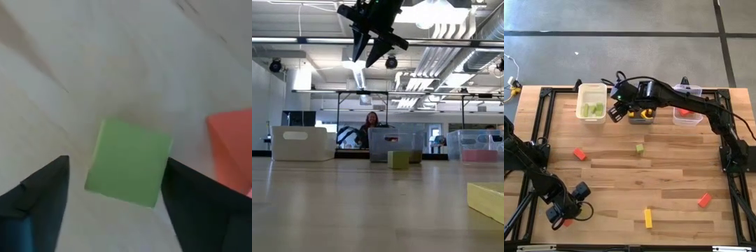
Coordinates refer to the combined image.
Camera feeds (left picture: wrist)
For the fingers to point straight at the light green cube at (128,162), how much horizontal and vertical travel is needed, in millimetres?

3 mm to the right and 11 mm up in the tool frame.

